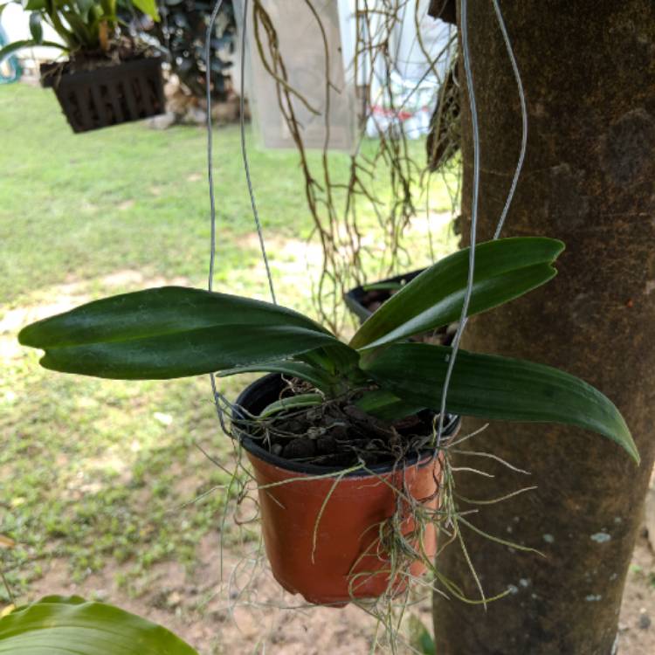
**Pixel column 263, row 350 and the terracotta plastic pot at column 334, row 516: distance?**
approximately 11.8 cm

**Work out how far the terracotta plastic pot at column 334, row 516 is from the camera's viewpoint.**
approximately 62.6 cm

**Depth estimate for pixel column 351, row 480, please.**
approximately 60.2 cm

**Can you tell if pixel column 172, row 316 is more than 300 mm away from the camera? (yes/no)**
yes

